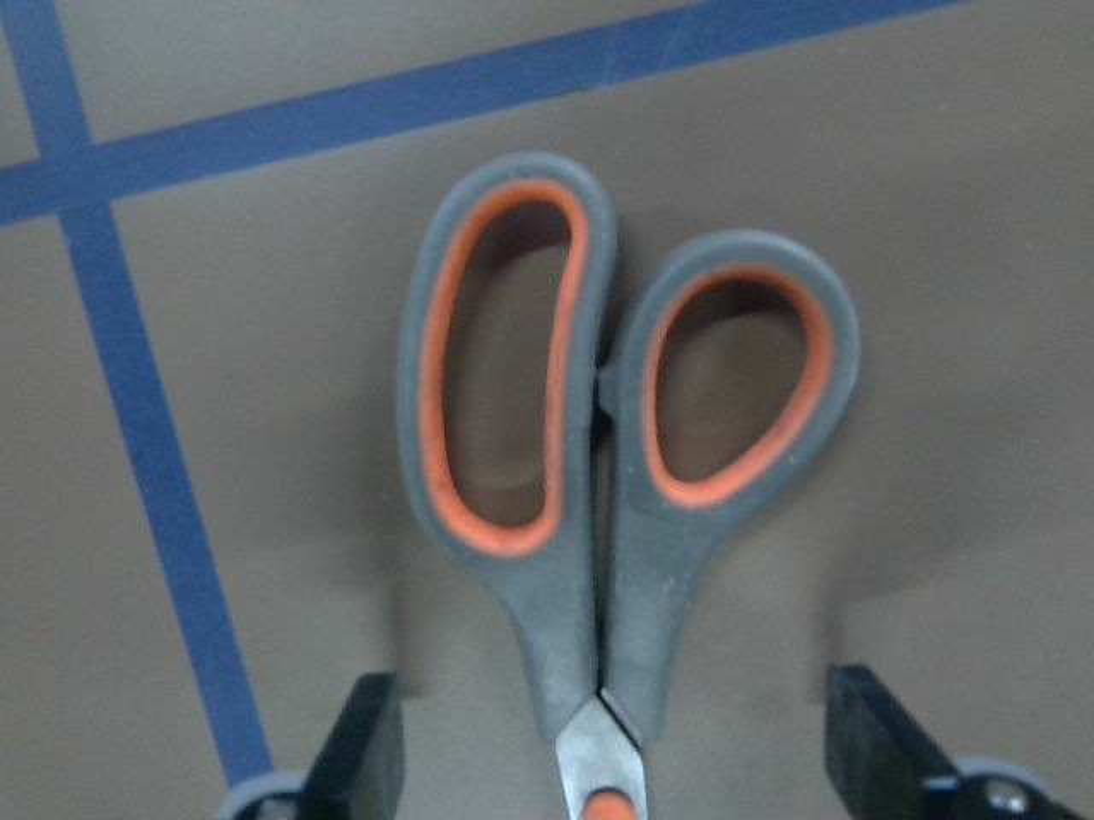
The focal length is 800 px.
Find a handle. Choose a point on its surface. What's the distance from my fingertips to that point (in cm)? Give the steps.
Where the fingertips would meet: pixel (609, 698), depth: about 16.0 cm
Handle: pixel (537, 562), depth: about 14.0 cm
Ahead = object depth - fingertip depth = 14.0 - 16.0 = -2.0 cm
Right of the fingertips: about -1.4 cm
Down from the fingertips: about -3.1 cm
Straight-line distance = sqrt(ahead^2 + right^2 + down^2) = sqrt((-2.0)^2 + (-1.4)^2 + (-3.1)^2) = 3.9 cm
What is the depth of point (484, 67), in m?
0.140
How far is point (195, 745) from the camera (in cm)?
15.6
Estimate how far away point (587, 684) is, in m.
0.146
